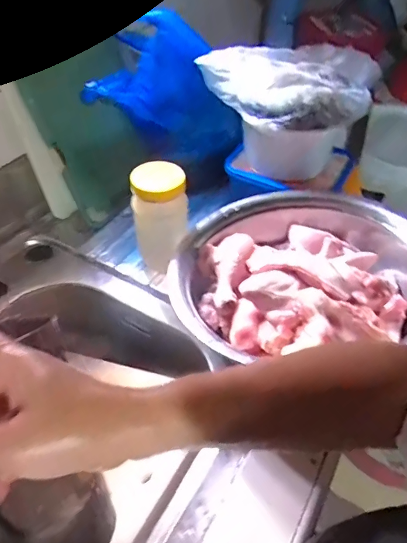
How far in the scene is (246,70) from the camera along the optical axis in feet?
2.22

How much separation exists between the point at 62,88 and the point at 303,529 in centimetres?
63.7

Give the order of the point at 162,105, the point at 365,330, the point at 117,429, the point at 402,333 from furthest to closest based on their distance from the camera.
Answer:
the point at 162,105, the point at 402,333, the point at 365,330, the point at 117,429

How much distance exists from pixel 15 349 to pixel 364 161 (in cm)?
86.2

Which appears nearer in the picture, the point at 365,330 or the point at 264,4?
the point at 365,330

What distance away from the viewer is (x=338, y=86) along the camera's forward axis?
61.4 cm

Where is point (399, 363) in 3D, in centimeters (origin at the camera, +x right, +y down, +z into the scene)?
(12.2, 5.7, 26.0)

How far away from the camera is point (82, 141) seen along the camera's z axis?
676 millimetres

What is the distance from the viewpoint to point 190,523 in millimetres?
413

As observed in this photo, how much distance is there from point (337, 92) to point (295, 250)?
233mm

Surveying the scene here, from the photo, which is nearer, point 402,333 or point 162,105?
point 402,333

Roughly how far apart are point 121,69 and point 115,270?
309 millimetres

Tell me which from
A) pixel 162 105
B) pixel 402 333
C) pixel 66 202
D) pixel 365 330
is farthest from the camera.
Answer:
pixel 162 105

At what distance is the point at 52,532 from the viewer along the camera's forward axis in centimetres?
31.6

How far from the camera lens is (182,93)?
2.578 ft

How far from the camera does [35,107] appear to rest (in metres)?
0.61

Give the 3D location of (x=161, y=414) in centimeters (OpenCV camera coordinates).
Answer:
(-2.2, 7.6, 22.2)

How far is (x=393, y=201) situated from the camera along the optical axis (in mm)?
887

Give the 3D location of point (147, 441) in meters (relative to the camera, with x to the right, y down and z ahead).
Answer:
(-0.029, 0.088, 0.217)

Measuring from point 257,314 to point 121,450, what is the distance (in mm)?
302

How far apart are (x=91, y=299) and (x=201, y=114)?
41.4 cm

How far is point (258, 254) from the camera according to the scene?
2.049 feet
